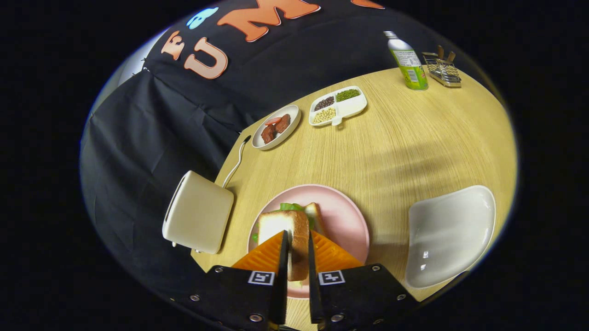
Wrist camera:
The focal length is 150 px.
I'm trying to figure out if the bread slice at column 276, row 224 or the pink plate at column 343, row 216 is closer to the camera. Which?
Closer: the bread slice
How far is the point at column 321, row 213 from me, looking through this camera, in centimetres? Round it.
Approximately 21 centimetres.
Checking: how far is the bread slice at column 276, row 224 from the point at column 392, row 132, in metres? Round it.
Roughly 0.25 metres in a straight line.
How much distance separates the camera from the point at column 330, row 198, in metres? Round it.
Depth: 0.21 metres.
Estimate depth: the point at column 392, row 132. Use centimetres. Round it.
Somewhere near 22 centimetres.
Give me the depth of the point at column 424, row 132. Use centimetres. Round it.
Close to 18 centimetres.
